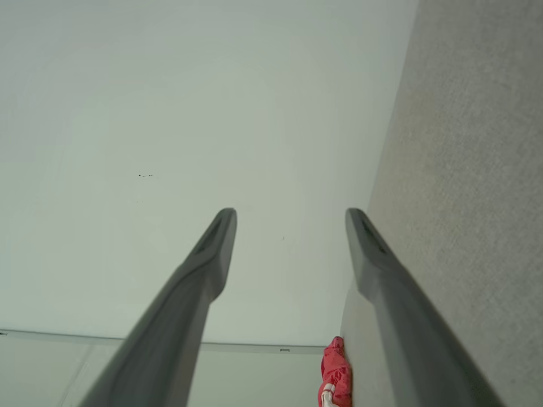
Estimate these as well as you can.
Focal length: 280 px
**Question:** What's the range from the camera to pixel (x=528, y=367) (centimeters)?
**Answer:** 13.9

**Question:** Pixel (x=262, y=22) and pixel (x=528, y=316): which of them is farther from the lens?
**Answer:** pixel (x=262, y=22)

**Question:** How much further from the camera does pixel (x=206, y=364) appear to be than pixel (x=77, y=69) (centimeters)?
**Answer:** 53.1

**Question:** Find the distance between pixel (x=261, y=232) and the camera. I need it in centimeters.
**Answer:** 77.7

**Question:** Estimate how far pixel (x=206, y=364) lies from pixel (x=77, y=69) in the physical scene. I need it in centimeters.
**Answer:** 105.4

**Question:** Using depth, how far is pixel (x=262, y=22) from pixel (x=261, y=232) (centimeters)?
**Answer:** 49.8

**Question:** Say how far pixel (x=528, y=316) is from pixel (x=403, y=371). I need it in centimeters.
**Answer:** 14.1

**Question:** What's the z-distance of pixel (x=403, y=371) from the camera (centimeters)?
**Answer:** 6.0

